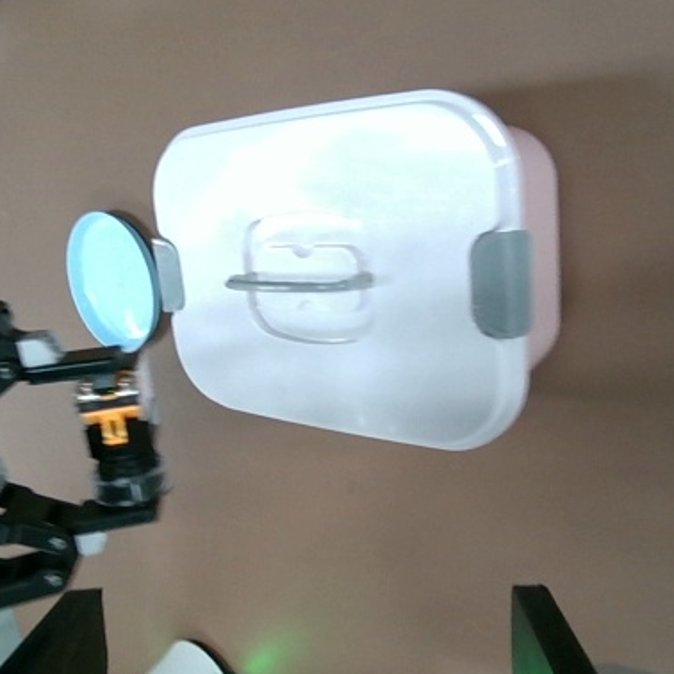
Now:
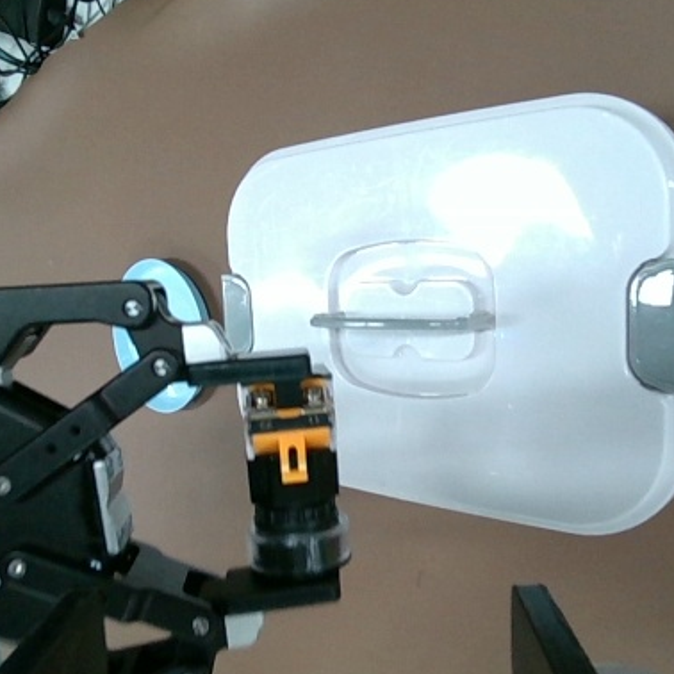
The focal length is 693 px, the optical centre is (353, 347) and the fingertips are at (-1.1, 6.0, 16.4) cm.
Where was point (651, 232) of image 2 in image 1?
[485, 210]
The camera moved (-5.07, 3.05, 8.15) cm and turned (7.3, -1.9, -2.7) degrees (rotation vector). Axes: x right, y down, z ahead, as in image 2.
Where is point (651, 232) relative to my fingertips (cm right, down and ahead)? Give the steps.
Same point in image 1: (485, 210)
Lens distortion: small
With the camera's turn undone = (485, 210) rotated by (-7.3, 1.9, 2.7) degrees = (511, 306)
Disparity in x = 511 - 651 = -140 px
Pixels from centre = 511 - 353 = 158 px
Depth = (focal length * move right - pixels from centre * move ahead) / disparity = (693 * (-5.07) - 158 * 8.15) / (-140) = (-3513.51 - 1287.7) / (-140) = -4801.21 / (-140) = 34.3 cm
Right of the camera: about 14.9 cm
Down from the camera: about -5.7 cm
Offset = (right, down, depth) - fingertips = (14.9, -5.7, 34.3) - (-1.1, 6.0, 16.4) = (16.0, -11.7, 17.9) cm
If I closed now, would that point be between the fingertips? no
